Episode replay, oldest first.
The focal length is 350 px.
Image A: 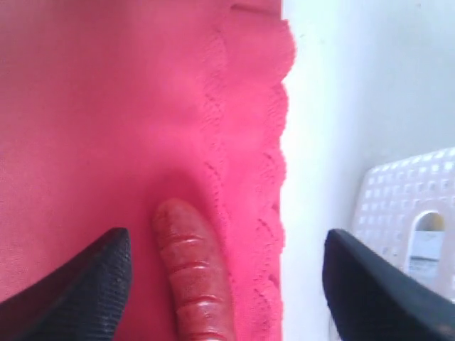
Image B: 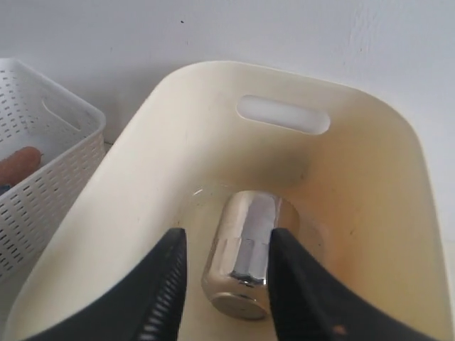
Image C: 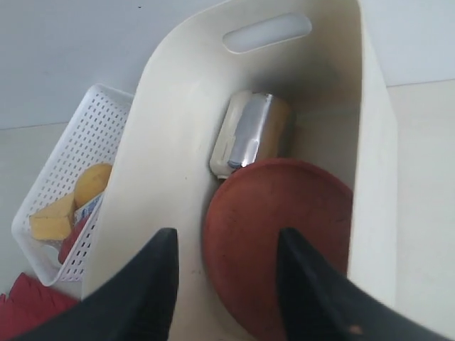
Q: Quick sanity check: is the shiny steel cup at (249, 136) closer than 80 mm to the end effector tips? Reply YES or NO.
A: NO
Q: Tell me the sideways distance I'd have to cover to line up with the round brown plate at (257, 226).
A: 26 mm to the right
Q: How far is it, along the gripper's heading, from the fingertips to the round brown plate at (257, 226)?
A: Approximately 151 mm
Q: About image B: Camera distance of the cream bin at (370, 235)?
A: Approximately 252 mm
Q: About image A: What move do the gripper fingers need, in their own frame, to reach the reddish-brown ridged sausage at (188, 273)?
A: 19 mm to the left, 34 mm down, 33 mm forward
